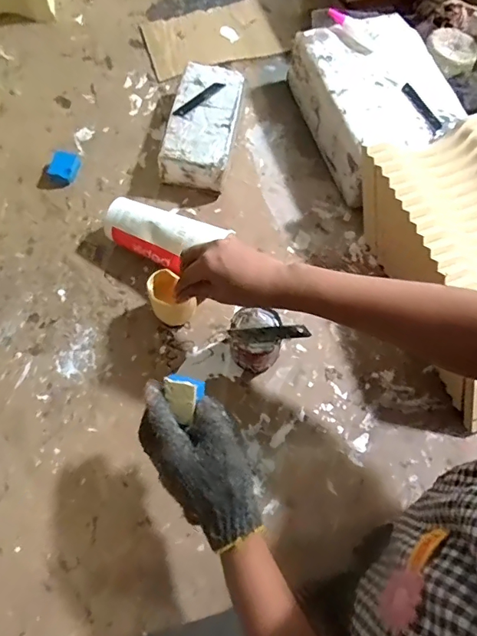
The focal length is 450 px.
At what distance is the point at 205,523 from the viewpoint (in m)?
0.397

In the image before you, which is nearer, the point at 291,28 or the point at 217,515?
the point at 217,515

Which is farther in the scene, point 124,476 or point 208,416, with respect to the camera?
point 124,476

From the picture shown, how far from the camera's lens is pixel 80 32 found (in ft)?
2.726

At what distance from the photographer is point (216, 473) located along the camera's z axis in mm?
395

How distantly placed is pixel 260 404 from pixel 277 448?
0.059m

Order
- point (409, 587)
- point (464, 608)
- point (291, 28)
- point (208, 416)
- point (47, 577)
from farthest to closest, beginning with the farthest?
point (291, 28)
point (47, 577)
point (208, 416)
point (409, 587)
point (464, 608)

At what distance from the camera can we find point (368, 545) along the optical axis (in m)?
0.479

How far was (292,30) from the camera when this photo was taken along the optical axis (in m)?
0.876

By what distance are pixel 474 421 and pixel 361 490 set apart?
6.80 inches

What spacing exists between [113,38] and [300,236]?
523 mm

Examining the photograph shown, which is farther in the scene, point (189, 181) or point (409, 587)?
point (189, 181)

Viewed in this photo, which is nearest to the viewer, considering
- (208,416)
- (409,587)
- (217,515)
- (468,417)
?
(409,587)

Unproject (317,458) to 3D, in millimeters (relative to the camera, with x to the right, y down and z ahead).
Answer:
(96, 172, 554)

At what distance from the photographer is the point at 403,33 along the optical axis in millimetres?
731

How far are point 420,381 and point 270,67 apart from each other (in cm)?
62.6

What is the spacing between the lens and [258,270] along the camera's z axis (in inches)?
18.93

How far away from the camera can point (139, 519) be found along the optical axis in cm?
51.9

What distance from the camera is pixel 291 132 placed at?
2.578 feet

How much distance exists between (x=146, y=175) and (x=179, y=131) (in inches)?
3.42

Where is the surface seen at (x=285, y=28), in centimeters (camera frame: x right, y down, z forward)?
(9.1, -55.7, 87.0)

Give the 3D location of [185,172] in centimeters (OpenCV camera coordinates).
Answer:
(-7.9, -21.7, 67.3)

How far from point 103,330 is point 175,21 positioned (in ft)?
2.049
